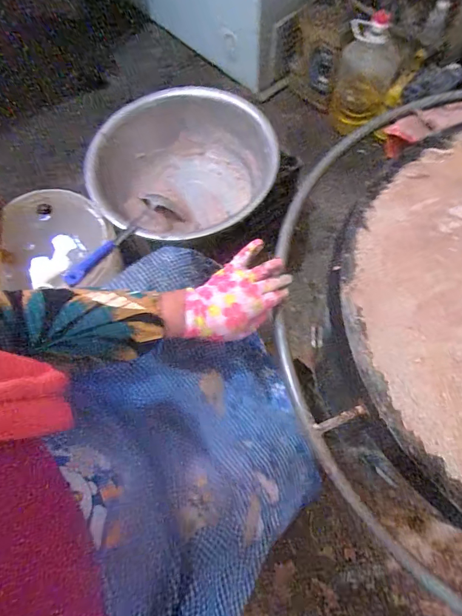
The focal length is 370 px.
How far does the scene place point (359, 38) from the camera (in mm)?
1044

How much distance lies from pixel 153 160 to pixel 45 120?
0.287 m

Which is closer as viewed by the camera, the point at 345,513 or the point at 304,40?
the point at 345,513

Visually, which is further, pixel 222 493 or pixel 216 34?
pixel 216 34

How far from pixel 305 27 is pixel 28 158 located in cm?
96.1

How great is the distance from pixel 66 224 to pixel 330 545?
29.62 inches

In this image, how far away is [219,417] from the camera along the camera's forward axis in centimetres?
55.5

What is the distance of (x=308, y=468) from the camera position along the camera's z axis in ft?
1.799

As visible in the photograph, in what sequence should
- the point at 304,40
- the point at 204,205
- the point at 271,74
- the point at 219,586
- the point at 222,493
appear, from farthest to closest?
the point at 271,74
the point at 304,40
the point at 204,205
the point at 222,493
the point at 219,586

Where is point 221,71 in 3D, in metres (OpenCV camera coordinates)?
(-0.034, -0.868, 1.351)

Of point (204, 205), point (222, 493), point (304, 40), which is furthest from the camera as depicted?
point (304, 40)

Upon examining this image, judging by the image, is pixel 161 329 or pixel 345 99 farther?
pixel 345 99

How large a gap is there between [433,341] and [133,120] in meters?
0.815

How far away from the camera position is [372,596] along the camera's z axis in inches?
16.75

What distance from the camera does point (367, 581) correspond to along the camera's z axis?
43.9 centimetres

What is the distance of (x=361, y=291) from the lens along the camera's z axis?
491mm

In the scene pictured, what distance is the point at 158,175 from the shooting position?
3.111 feet

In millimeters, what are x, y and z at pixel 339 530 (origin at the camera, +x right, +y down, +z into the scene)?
(144, 294, 486)

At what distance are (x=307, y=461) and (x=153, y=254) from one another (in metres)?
0.397

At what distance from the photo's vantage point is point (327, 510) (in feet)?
1.660

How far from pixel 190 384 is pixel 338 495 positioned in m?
0.259

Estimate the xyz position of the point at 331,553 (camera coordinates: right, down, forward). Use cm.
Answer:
(12.8, 31.3, 46.9)

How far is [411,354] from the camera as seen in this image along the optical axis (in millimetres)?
458
